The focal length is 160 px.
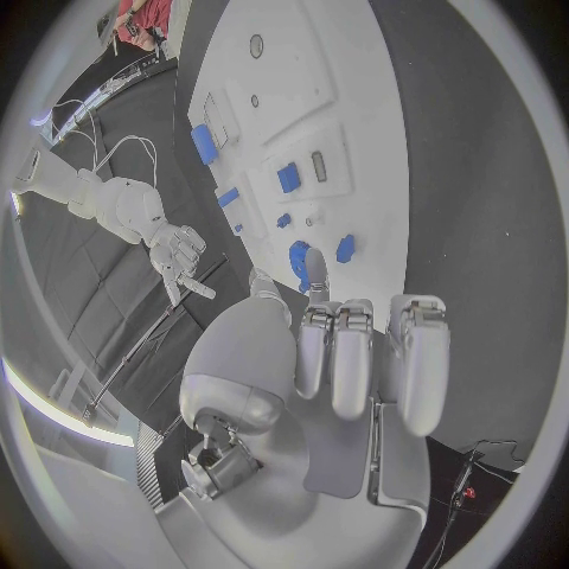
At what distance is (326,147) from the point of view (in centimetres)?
11.8

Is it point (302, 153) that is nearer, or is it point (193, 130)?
point (302, 153)

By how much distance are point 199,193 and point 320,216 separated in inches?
20.95

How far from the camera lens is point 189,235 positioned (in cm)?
26.6

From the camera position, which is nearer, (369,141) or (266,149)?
(369,141)

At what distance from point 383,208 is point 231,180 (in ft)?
0.813

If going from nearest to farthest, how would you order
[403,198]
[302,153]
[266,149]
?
1. [403,198]
2. [302,153]
3. [266,149]

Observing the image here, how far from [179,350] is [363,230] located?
128.2cm

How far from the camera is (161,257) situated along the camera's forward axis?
0.234 meters

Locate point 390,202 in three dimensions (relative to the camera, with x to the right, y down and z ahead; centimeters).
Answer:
(8.6, -5.5, 11.1)

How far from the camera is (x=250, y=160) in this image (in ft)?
0.689

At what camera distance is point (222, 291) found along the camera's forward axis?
1199mm

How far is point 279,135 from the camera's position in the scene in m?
0.151

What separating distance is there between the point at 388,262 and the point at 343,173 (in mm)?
82

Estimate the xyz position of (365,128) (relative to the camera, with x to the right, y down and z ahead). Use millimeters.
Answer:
(60, -95, 92)

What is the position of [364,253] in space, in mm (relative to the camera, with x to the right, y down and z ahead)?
(84, -28, 161)

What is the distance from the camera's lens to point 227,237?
53.9 cm

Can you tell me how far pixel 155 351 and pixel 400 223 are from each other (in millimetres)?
1334

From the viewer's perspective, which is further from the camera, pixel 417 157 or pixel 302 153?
pixel 302 153

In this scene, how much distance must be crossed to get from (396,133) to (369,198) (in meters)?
0.052

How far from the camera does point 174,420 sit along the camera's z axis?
957mm

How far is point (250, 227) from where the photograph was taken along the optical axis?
306 mm

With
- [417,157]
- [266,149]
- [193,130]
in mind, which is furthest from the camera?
[193,130]
